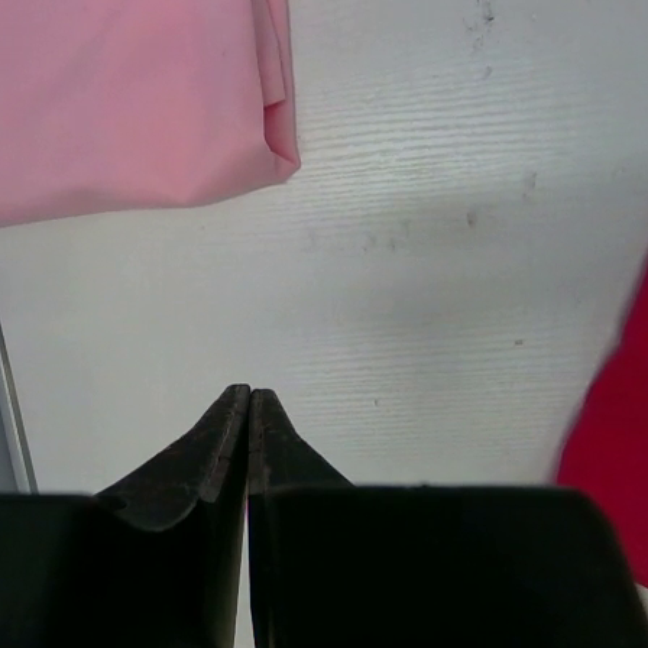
Question: Tell me which way, left or right, the TCP should go for the cloth at (19, 99).
Answer: Left

Question: What is the remaining forward travel for the fingers to reach the cloth at (19, 99)?
Answer: 190 mm

